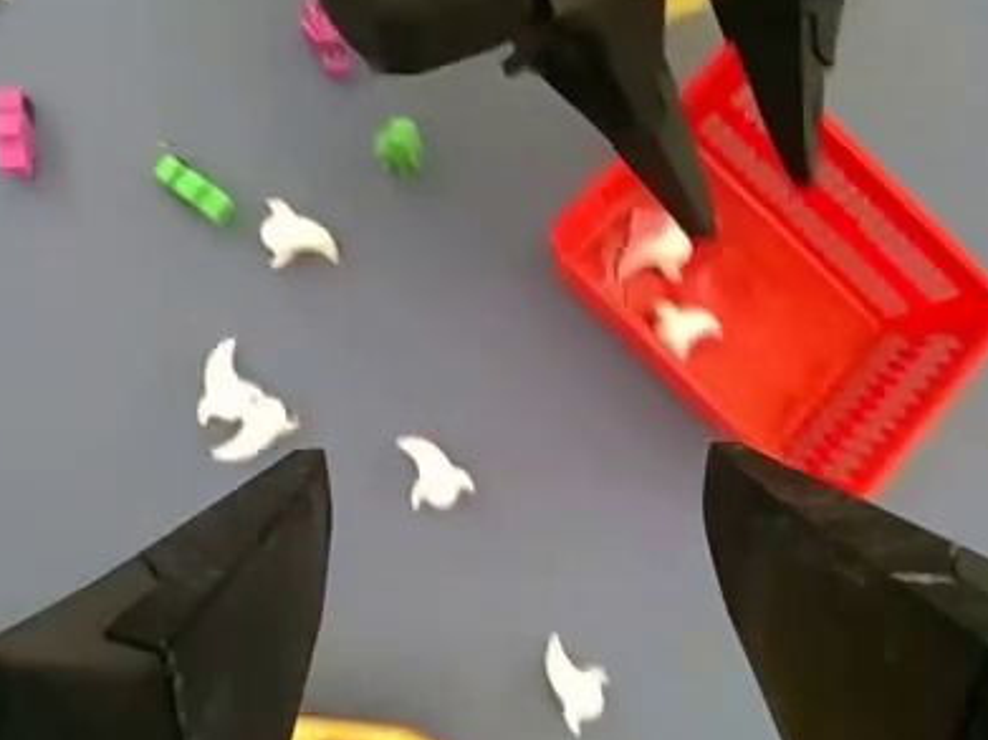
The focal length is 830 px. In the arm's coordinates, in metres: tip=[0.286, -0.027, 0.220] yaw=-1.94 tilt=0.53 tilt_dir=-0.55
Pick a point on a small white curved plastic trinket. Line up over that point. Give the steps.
Small white curved plastic trinket: pixel (296, 236)
Going straight down, the gripper lands at: (403, 497)
Offset right in the picture ≈ -0.044 m
Offset up in the picture ≈ 0.103 m
Picture right, in the arm's axes = (cos(yaw), sin(yaw)) = (cos(-1.94), sin(-1.94)) = (-0.361, -0.933)
Picture up, in the arm's axes = (-sin(yaw), cos(yaw)) = (0.933, -0.361)
Move = offset right × picture right + offset up × picture up = -0.044 × (-0.361, -0.933) + 0.103 × (0.933, -0.361) = (0.112, 0.004) m
Goal = tip + move = (0.286, -0.027) + (0.112, 0.004) = (0.398, -0.023) m
Distance to move = √(0.112² + 0.004²) = 0.112 m
Lined up before moving (within 0.02 m)? 0.112 ≥ 0.02, so no
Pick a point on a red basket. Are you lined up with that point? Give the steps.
Red basket: pixel (862, 311)
Going straight down, the gripper lands at: (403, 497)
Offset right in the picture ≈ 0.200 m
Offset up in the picture ≈ 0.079 m
Picture right, in the arm's axes = (cos(yaw), sin(yaw)) = (cos(-1.94), sin(-1.94)) = (-0.361, -0.933)
Picture up, in the arm's axes = (-sin(yaw), cos(yaw)) = (0.933, -0.361)
Move = offset right × picture right + offset up × picture up = 0.200 × (-0.361, -0.933) + 0.079 × (0.933, -0.361) = (0.002, -0.215) m
Goal = tip + move = (0.286, -0.027) + (0.002, -0.215) = (0.288, -0.242) m
Distance to move = √(0.002² + (-0.215)²) = 0.215 m
Lined up (within 0.02 m)? 0.215 ≥ 0.02, so no
